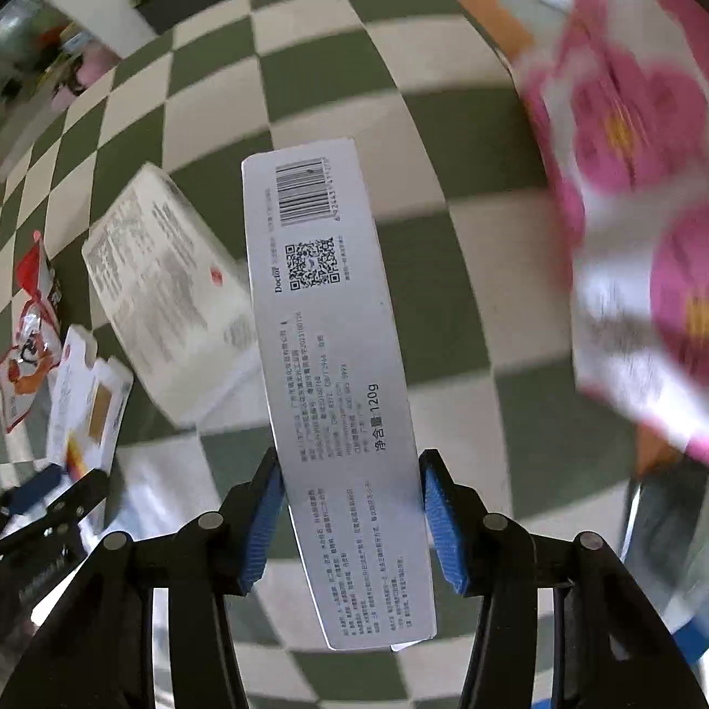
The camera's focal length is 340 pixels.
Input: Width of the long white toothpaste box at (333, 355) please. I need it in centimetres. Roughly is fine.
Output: 4 centimetres.
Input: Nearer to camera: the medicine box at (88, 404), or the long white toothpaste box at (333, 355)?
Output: The long white toothpaste box.
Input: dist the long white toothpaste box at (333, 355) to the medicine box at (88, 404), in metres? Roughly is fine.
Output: 0.18 metres.
